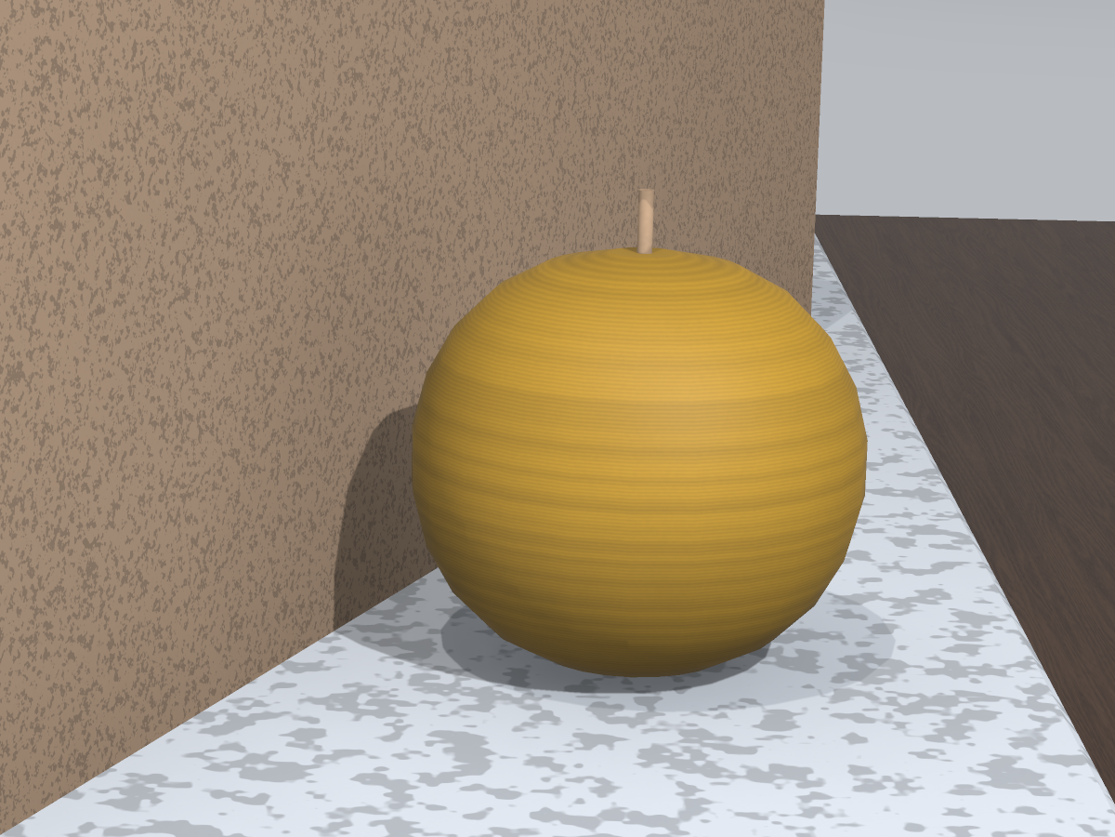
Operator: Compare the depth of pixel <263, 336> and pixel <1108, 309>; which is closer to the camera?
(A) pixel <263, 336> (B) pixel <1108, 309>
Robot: A
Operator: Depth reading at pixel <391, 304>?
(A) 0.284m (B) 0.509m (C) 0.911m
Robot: B
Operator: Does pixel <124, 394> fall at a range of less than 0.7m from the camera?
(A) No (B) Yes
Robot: B
